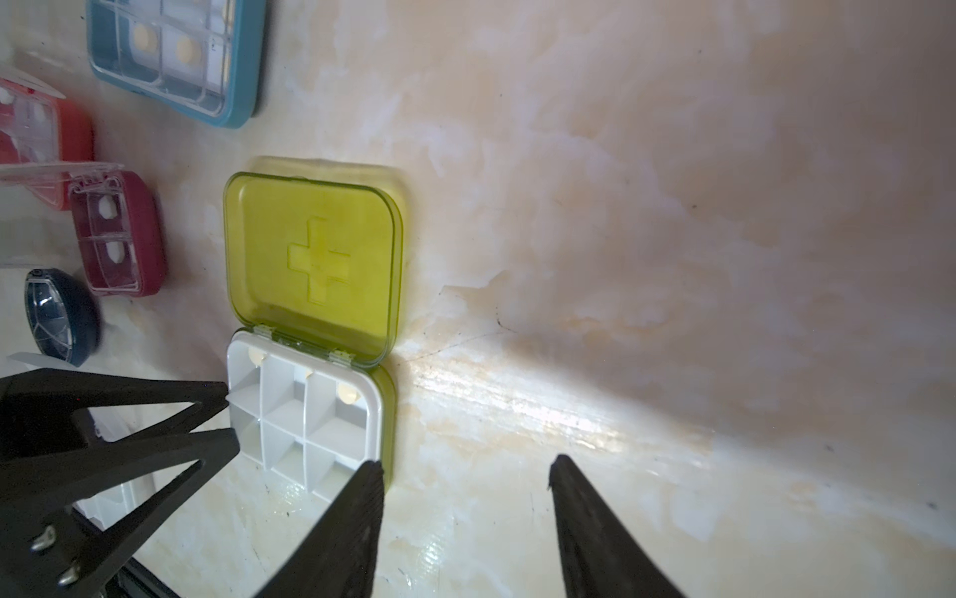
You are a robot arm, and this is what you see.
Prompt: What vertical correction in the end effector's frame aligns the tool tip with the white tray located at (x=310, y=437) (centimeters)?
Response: Down: 3.9 centimeters.

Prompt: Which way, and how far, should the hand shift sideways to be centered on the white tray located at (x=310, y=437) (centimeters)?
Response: Left: 7.5 centimeters.

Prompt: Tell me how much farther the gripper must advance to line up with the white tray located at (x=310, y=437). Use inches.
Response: About 1.9 inches.

